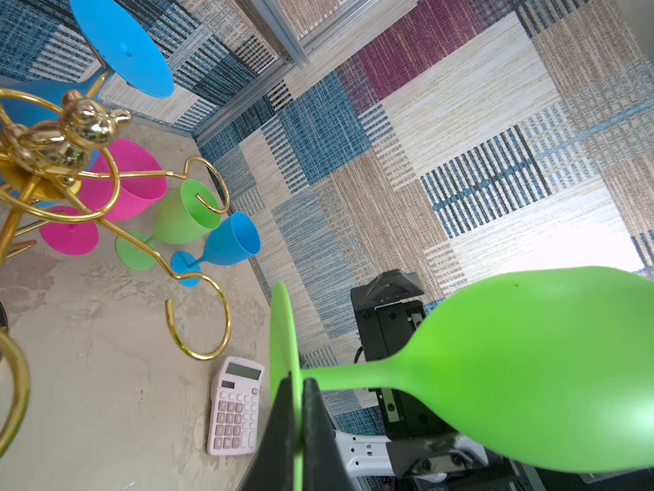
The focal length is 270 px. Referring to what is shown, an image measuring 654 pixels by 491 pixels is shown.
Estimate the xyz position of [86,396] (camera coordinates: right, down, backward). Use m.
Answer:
(-0.307, 0.180, -0.325)

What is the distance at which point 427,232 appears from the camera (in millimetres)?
714

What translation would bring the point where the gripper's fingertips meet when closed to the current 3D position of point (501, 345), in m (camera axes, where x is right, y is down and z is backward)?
(0.074, -0.014, -0.014)

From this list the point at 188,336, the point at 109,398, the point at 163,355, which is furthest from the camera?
the point at 188,336

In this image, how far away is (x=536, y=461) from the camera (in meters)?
0.111

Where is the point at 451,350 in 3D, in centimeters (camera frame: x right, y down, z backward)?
(4.8, 3.9, -11.5)

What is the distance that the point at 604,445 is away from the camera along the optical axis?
0.100 m

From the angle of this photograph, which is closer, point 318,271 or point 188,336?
point 188,336

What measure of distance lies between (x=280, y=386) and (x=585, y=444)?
0.102m

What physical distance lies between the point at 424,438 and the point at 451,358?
13.6 cm

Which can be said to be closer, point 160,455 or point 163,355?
point 160,455

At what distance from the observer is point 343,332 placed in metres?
0.812

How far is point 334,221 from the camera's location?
0.769 metres

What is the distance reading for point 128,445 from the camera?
0.348 meters

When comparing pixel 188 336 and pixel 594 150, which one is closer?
pixel 188 336

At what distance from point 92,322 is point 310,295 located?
1.768 feet

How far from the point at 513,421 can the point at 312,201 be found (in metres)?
0.702

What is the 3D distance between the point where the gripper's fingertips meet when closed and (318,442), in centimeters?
2.8

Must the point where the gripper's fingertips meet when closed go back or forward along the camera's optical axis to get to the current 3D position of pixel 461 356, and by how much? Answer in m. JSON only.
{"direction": "forward", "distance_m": 0.018}

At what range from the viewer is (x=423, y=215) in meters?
0.710

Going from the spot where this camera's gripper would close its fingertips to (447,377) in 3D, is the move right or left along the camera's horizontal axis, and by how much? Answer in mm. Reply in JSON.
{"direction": "right", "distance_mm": 57}

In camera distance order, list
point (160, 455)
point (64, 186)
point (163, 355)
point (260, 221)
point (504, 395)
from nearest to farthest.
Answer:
point (504, 395) < point (64, 186) < point (160, 455) < point (163, 355) < point (260, 221)

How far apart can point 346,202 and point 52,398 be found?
2.135 ft

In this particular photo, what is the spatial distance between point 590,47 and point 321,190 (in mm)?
607

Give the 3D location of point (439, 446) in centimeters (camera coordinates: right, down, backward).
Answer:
(7.5, 12.8, -20.0)

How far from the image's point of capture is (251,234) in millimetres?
539

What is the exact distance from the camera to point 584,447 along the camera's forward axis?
10.2 centimetres
